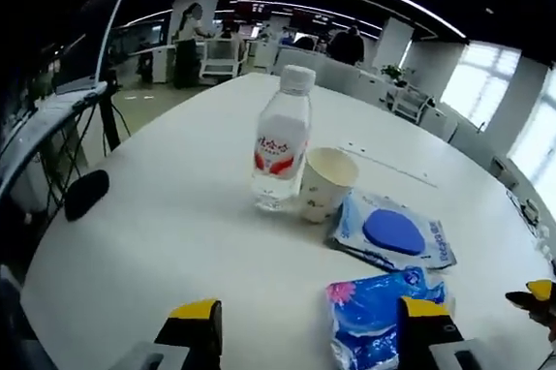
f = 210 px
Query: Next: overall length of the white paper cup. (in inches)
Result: ~3.8 in
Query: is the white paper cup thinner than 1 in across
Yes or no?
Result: no
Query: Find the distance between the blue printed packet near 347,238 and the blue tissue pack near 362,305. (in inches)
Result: ~3.5 in
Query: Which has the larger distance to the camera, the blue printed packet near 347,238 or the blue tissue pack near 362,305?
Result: the blue printed packet
